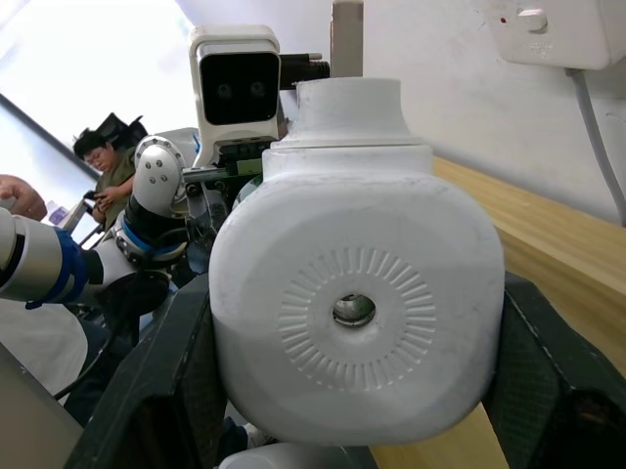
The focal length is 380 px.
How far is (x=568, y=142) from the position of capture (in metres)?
0.318

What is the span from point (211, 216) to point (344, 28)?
12.7 cm

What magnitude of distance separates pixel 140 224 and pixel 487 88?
1.131 ft

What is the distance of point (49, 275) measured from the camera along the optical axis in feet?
0.972

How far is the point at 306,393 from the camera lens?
75mm

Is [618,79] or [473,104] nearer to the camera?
[618,79]

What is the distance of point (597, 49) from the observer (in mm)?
203

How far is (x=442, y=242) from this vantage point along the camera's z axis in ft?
0.229

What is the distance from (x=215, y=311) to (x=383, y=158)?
44mm

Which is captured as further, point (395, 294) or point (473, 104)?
point (473, 104)

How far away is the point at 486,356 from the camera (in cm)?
7.4

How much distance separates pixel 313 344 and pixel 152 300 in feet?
1.145

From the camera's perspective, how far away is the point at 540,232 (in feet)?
1.194

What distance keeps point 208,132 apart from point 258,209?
0.162m

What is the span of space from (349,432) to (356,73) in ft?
0.249

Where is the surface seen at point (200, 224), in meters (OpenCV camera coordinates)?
(-0.058, -0.005, 0.197)

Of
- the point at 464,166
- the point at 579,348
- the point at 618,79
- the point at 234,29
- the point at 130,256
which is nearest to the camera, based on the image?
the point at 579,348

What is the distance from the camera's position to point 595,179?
32.3 centimetres

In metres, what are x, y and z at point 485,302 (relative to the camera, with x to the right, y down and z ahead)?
(0.033, 0.013, 0.072)

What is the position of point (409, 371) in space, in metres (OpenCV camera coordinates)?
(0.019, 0.027, 0.075)

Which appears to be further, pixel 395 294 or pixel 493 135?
pixel 493 135

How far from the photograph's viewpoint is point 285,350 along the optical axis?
74mm

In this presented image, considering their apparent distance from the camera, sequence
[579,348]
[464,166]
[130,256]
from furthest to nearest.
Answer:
[464,166]
[130,256]
[579,348]
